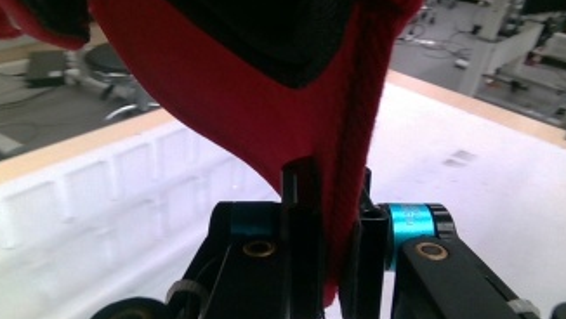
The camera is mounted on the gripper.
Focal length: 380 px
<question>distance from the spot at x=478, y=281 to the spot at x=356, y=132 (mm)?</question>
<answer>Around 33 mm</answer>
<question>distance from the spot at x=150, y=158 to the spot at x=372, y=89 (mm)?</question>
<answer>Around 283 mm</answer>
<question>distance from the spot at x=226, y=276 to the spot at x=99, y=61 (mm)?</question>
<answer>Around 1334 mm</answer>
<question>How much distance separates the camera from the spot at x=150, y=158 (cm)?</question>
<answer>Around 31.8 cm</answer>
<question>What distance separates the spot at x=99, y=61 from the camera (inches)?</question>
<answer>Around 48.0 in</answer>
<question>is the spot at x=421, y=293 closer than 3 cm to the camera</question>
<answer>No</answer>
